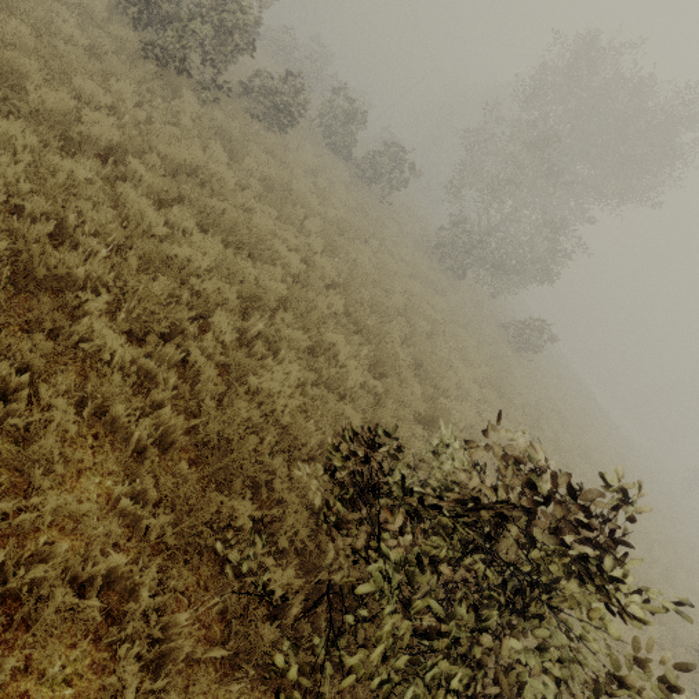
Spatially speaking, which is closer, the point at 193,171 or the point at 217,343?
the point at 217,343

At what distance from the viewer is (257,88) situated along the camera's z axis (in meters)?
14.1

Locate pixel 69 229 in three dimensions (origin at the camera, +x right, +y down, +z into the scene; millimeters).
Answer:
(-2954, -1275, 4541)

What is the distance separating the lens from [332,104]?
65.4 ft

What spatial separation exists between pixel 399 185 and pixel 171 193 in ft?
54.8

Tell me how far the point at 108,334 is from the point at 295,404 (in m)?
2.10

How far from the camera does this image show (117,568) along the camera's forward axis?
3.20m

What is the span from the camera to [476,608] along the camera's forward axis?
284 centimetres

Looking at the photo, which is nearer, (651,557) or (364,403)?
(364,403)

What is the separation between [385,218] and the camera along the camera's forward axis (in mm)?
18538

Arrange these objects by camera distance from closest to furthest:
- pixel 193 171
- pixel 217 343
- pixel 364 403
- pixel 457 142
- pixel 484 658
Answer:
pixel 484 658 < pixel 217 343 < pixel 364 403 < pixel 193 171 < pixel 457 142

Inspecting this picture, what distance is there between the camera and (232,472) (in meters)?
4.36

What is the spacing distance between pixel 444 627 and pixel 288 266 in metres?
6.80

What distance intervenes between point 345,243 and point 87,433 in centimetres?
867

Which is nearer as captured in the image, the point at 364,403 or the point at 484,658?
the point at 484,658

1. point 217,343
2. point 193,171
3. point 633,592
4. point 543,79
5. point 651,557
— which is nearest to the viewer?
point 633,592

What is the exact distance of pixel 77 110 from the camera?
6.74m

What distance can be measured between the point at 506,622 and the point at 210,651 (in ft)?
6.85

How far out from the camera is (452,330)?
592 inches

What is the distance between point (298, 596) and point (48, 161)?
559cm

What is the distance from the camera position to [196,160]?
8.09 metres

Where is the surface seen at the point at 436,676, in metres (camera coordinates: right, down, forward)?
(0.50, 1.89, 2.67)

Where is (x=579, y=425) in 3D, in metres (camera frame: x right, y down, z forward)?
(11.23, 3.64, 21.98)
